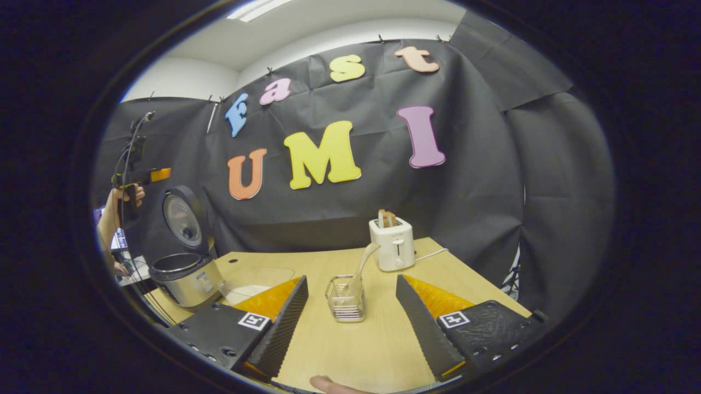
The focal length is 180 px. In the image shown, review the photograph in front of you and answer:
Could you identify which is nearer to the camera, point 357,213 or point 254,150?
point 357,213

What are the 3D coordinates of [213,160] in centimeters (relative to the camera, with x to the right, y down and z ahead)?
(-100.5, -33.5, 94.5)

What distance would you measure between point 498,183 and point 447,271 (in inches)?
19.90

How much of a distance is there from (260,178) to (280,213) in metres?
0.257

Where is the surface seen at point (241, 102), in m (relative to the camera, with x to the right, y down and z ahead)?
(-0.831, -0.842, 0.922)

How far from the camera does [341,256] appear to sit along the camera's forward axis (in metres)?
0.749

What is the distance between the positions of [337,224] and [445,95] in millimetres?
878

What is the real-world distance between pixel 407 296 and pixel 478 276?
17.70 inches

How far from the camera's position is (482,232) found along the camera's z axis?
630mm

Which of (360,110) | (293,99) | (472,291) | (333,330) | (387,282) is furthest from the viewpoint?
(293,99)

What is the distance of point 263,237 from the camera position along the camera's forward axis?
2.914ft

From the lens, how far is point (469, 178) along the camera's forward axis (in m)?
0.643

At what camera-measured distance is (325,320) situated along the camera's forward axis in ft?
1.062

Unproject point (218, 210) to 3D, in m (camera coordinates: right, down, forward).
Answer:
(-0.879, 0.070, 0.914)

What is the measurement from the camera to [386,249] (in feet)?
1.753

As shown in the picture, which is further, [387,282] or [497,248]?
[497,248]

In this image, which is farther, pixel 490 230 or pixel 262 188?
pixel 262 188

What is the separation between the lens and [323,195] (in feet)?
2.654

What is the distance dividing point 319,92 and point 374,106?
13.75 inches

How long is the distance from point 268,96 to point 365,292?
1.318 metres

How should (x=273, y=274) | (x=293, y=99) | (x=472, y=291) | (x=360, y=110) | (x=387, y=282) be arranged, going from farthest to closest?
(x=293, y=99) > (x=360, y=110) > (x=273, y=274) > (x=387, y=282) > (x=472, y=291)

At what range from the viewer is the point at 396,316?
313 mm

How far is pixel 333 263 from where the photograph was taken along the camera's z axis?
68.3 centimetres
